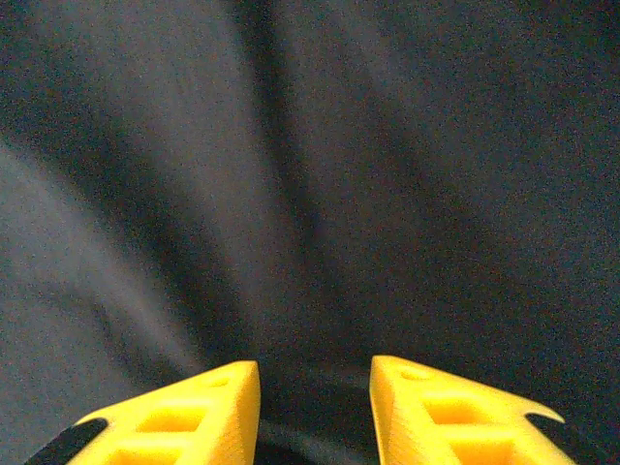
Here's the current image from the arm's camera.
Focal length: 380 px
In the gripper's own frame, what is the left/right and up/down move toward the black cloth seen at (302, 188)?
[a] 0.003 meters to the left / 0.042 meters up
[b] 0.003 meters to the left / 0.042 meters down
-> [a]
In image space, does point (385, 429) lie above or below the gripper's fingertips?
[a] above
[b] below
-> [b]
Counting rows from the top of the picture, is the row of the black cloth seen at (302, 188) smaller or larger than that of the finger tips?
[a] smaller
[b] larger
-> [a]
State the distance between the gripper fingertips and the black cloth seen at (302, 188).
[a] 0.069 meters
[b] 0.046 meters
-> [b]
